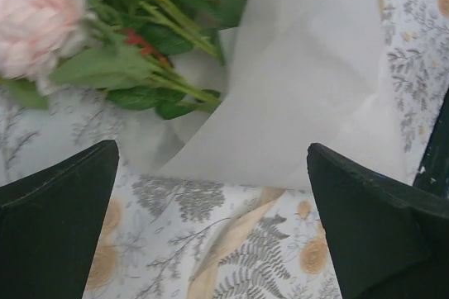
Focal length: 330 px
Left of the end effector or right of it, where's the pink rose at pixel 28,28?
Left, as far as I can tell.
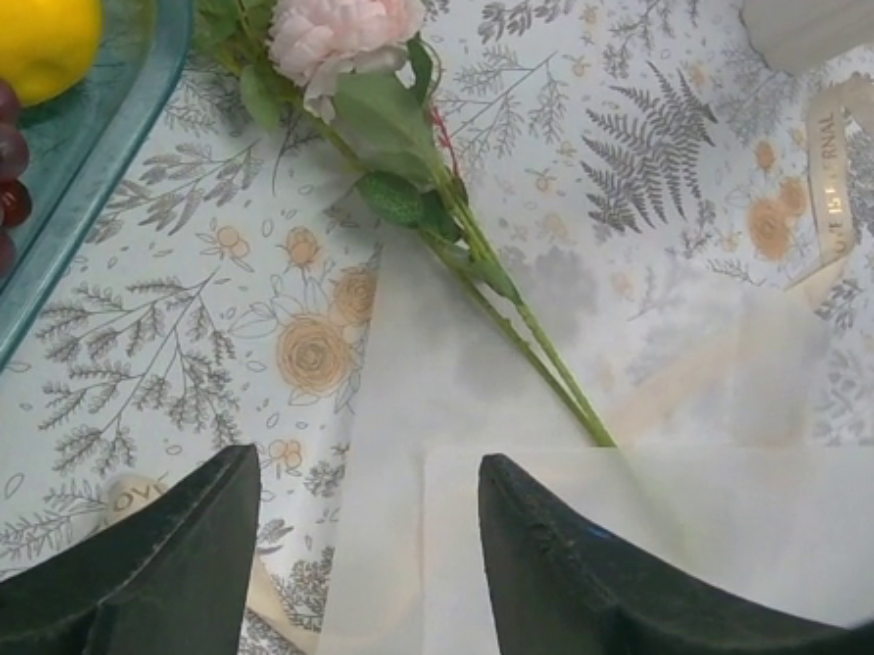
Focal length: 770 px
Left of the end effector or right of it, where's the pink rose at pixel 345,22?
Left, as far as I can tell.
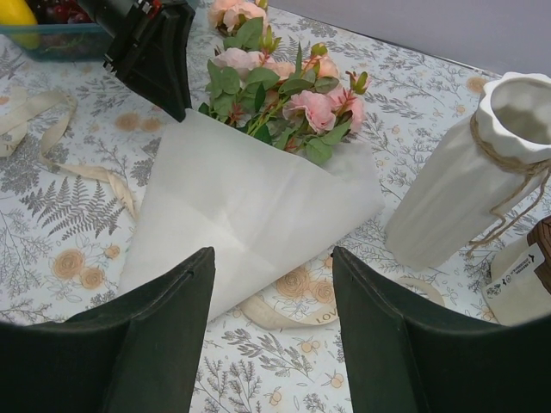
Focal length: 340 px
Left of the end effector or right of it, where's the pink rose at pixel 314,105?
Right, as far as I can tell.
